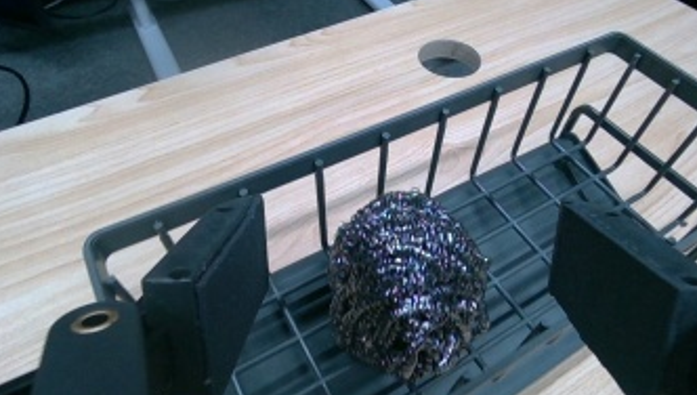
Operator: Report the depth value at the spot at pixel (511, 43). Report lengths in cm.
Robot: 37 centimeters
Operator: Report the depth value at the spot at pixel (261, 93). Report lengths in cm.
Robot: 33 centimeters
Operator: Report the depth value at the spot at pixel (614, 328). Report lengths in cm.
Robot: 8 centimeters
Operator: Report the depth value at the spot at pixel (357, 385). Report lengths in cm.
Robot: 18 centimeters
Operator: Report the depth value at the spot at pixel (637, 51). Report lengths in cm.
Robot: 19 centimeters
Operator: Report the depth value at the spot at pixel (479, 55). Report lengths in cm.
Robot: 36 centimeters
